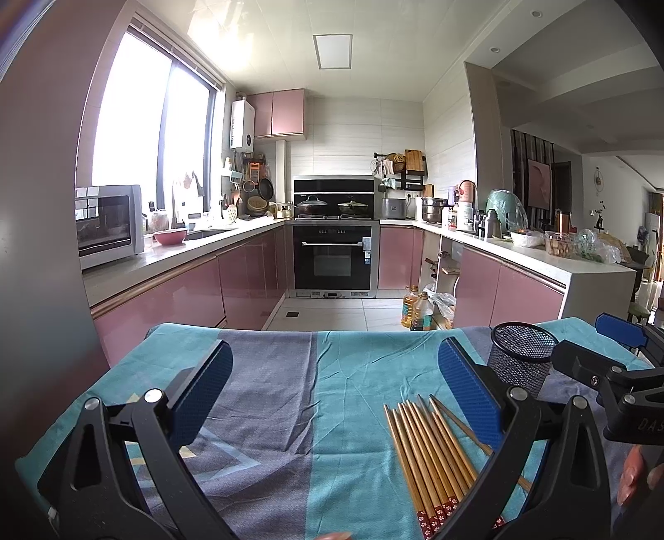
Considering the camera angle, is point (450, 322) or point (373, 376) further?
point (450, 322)

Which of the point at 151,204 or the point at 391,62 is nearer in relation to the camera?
the point at 151,204

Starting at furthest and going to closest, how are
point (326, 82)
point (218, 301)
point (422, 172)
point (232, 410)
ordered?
point (422, 172) > point (326, 82) > point (218, 301) > point (232, 410)

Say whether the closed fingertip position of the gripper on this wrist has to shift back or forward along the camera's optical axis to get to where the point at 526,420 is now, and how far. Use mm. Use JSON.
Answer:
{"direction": "back", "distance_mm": 82}

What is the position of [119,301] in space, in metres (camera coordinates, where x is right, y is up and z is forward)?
(-0.545, -0.084, 0.473)

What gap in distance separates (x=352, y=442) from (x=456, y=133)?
232.8 centimetres

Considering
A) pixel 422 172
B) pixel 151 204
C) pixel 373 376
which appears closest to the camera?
pixel 373 376

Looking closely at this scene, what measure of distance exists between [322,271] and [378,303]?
636 millimetres

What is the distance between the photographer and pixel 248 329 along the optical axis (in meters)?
1.489

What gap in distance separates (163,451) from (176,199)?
5.611 ft

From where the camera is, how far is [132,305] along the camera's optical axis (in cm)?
52.0

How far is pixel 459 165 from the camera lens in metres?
1.870

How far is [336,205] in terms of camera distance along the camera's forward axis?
2612 mm

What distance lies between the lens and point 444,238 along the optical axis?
1.670 metres

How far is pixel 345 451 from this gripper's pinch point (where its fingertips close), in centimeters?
16.1

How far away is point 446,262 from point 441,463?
5.613ft

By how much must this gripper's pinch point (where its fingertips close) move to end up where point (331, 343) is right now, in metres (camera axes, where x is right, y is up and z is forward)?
(-0.004, -0.084, 0.262)

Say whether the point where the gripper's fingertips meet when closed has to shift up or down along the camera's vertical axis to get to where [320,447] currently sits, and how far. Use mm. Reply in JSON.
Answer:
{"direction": "down", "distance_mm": 142}

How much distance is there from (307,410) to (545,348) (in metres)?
0.294

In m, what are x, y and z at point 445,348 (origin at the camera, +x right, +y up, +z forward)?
(0.050, -0.036, 0.104)

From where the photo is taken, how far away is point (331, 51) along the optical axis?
1.565 m

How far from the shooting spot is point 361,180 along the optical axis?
8.835ft

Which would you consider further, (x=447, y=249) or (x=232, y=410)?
(x=447, y=249)

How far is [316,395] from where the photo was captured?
0.935 feet

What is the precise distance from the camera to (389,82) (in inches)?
82.33

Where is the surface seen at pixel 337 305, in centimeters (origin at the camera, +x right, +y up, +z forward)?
(3.0, -35.8, 242.7)

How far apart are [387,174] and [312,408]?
2808 mm
